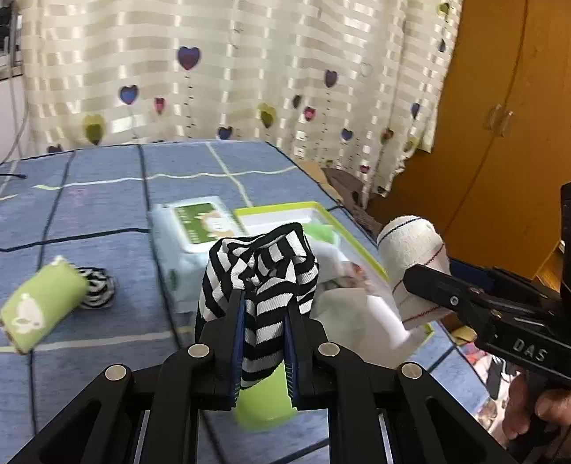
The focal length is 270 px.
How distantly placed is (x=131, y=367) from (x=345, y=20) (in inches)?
37.66

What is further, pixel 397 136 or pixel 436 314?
pixel 397 136

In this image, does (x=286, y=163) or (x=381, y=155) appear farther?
(x=381, y=155)

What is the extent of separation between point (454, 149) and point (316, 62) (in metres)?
0.596

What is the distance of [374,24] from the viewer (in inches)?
25.50

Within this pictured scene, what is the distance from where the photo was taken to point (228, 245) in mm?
141

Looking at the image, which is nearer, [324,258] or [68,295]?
[68,295]

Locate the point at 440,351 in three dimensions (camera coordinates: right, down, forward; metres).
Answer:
(0.215, 0.162, 0.302)

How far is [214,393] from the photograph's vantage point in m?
0.064

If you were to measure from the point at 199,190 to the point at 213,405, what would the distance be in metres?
0.425

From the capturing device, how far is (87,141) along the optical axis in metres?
0.477

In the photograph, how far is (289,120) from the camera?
0.753m

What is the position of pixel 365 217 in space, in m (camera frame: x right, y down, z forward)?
(0.282, -0.049, 0.927)

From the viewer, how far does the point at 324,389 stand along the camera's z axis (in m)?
0.068

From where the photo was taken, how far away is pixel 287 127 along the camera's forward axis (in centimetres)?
76.7

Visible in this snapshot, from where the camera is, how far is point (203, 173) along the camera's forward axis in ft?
1.651

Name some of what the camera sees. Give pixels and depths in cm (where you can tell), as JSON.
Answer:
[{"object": "lime-green rolled cloth", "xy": [41, 308], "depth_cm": 17.4}, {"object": "black-and-white striped sock", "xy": [262, 277]}, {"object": "wooden wardrobe", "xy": [526, 87]}, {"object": "lime-rimmed white tray", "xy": [284, 215], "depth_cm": 42.8}, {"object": "blue checked bed cover", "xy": [85, 215], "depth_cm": 32.4}]

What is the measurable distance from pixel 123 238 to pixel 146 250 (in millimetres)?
40
